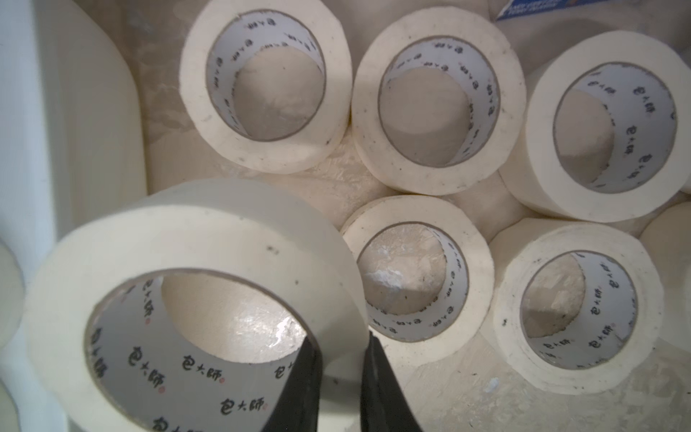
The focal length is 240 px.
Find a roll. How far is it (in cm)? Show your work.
Position in the image: (447, 39)
Edges: (353, 87), (523, 113)
Size in pixels = √((523 − 353)² + (113 − 87)²) = 172 px
Real size ≈ 11.5 cm
Distance from the camera = focal length × real size ÷ size in pixels = 240 × 11.5 ÷ 172 = 16.0 cm
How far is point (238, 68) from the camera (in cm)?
19.5
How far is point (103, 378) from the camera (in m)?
0.082
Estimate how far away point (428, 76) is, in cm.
19.6
